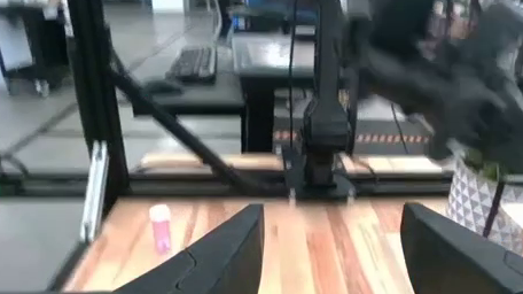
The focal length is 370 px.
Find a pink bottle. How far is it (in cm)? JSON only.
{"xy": [158, 210], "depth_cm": 53.5}
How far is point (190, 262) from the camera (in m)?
0.069
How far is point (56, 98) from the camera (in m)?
3.719
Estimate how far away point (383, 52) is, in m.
0.341
